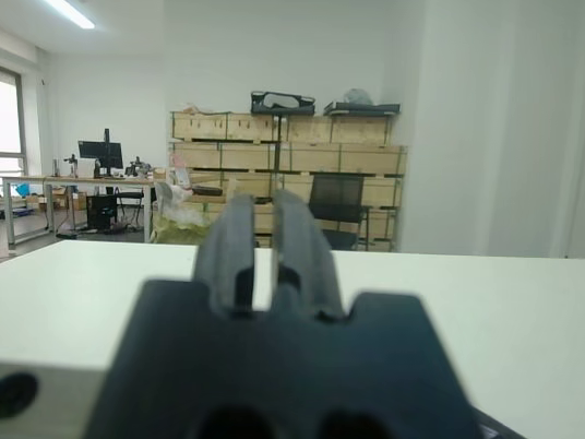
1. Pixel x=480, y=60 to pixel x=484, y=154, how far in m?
0.72 m.
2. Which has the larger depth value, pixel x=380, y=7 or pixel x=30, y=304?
Pixel x=380, y=7.
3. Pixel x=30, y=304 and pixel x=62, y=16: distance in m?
4.85 m.
